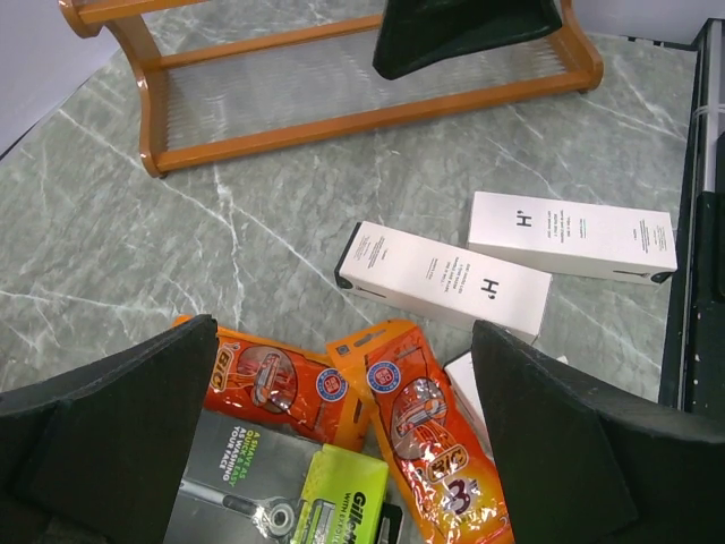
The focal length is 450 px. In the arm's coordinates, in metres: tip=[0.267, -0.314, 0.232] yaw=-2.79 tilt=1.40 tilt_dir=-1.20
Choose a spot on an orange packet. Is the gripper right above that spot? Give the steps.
Orange packet: pixel (446, 478)
Spot straight below the gripper: (378, 436)
Gap right in the picture ≈ 0.048 m
Gap up in the picture ≈ -0.029 m
Picture right, in the arm's axes = (cos(yaw), sin(yaw)) = (cos(-2.79), sin(-2.79)) = (-0.939, -0.344)
Picture up, in the arm's axes = (-sin(yaw), cos(yaw)) = (0.344, -0.939)
Move = gap right × picture right + gap up × picture up = 0.048 × (-0.939, -0.344) + (-0.029) × (0.344, -0.939) = (-0.055, 0.011) m
New position = tip + move = (0.267, -0.314) + (-0.055, 0.011) = (0.212, -0.303) m
Distance to move = √((-0.055)² + 0.011²) = 0.056 m
Lined up (within 0.02 m)? 0.056 ≥ 0.02, so no
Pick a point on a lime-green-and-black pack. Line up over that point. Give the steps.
Lime-green-and-black pack: pixel (257, 484)
Spot straight below the gripper: (378, 436)
Gap right in the picture ≈ -0.075 m
Gap up in the picture ≈ -0.036 m
Picture right, in the arm's axes = (cos(yaw), sin(yaw)) = (cos(-2.79), sin(-2.79)) = (-0.939, -0.344)
Picture up, in the arm's axes = (-sin(yaw), cos(yaw)) = (0.344, -0.939)
Move = gap right × picture right + gap up × picture up = -0.075 × (-0.939, -0.344) + (-0.036) × (0.344, -0.939) = (0.058, 0.060) m
New position = tip + move = (0.267, -0.314) + (0.058, 0.060) = (0.325, -0.254) m
Distance to move = √(0.058² + 0.060²) = 0.083 m
Lined up to begin with (within 0.02 m)? 0.083 ≥ 0.02, so no
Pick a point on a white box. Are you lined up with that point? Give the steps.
White box: pixel (593, 240)
Spot straight below the gripper: (378, 436)
Gap right in the picture ≈ 0.180 m
Gap up in the picture ≈ 0.151 m
Picture right, in the arm's axes = (cos(yaw), sin(yaw)) = (cos(-2.79), sin(-2.79)) = (-0.939, -0.344)
Picture up, in the arm's axes = (-sin(yaw), cos(yaw)) = (0.344, -0.939)
Move = gap right × picture right + gap up × picture up = 0.180 × (-0.939, -0.344) + 0.151 × (0.344, -0.939) = (-0.117, -0.204) m
New position = tip + move = (0.267, -0.314) + (-0.117, -0.204) = (0.150, -0.518) m
Distance to move = √((-0.117)² + (-0.204)²) = 0.235 m
Lined up (within 0.02 m)? 0.235 ≥ 0.02, so no
